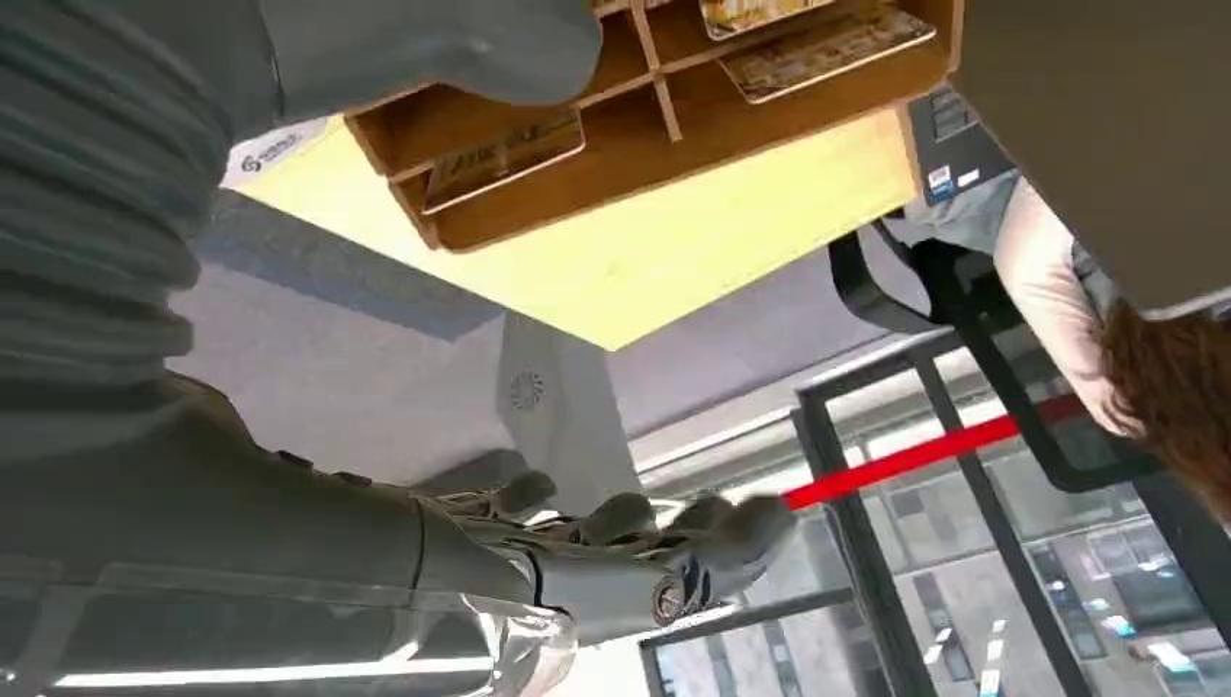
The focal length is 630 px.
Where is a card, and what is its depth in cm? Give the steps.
Pixel: (481, 167)
Endpoints: (427, 189), (580, 126)
Span in the image = √((580 − 427)² + (189 − 126)²) = 165 px
Physical span ≈ 5.5 cm
Depth = focal length × physical span ÷ span in the image = 630 × 5.5 ÷ 165 = 21.0 cm
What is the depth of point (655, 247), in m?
0.53
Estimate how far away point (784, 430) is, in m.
3.62
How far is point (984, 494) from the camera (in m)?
2.90
